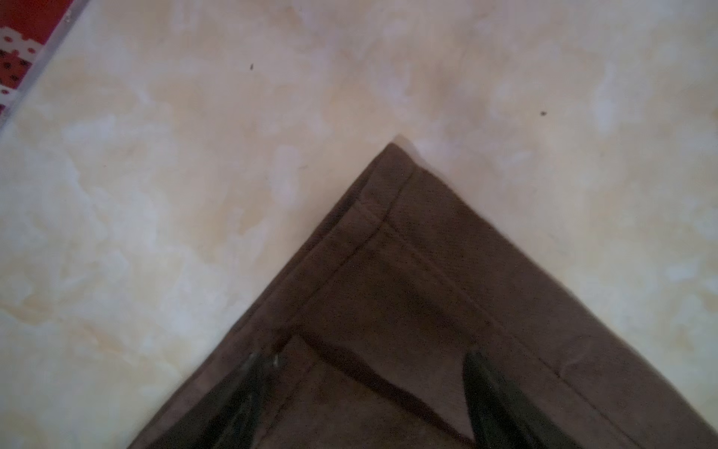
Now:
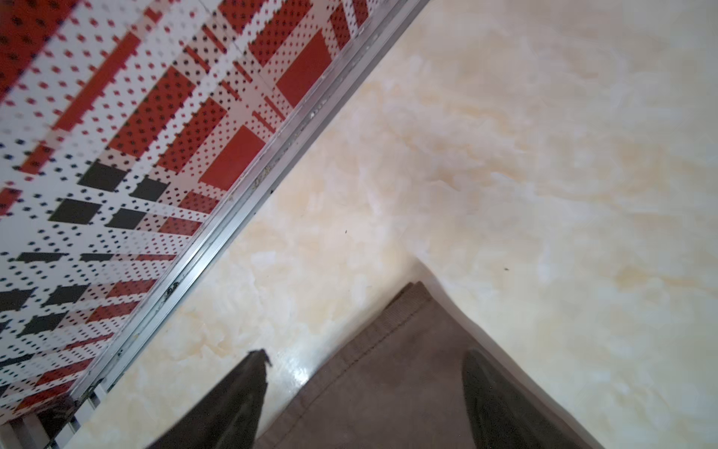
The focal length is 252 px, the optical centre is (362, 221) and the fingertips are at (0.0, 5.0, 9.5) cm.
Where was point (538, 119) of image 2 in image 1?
out of view
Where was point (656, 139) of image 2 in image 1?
out of view
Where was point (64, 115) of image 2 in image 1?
out of view
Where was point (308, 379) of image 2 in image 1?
[210, 352]
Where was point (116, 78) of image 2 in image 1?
out of view
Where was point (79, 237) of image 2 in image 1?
out of view
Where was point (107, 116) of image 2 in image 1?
out of view
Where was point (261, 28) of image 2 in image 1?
out of view
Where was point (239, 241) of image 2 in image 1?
[34, 103]
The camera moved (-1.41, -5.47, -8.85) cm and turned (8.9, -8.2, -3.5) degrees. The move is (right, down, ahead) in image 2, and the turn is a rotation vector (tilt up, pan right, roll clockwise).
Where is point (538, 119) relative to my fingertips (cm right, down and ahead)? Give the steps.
Same point in image 1: out of view, so can't triangulate
Estimated depth: about 19.7 cm
Right of the camera: about 13.8 cm
Down from the camera: about -7.5 cm
From the fingertips = (right, down, depth) - fingertips = (13.8, -7.5, 19.7) - (0.0, 5.0, 9.5) = (13.8, -12.5, 10.2) cm
Between the fingers? no
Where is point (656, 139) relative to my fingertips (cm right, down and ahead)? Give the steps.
Same point in image 1: out of view, so can't triangulate
Estimated depth: about 18.2 cm
Right of the camera: about 21.3 cm
Down from the camera: about -5.6 cm
From the fingertips = (right, down, depth) - fingertips = (21.3, -5.6, 18.2) - (0.0, 5.0, 9.5) = (21.3, -10.6, 8.7) cm
Between the fingers? no
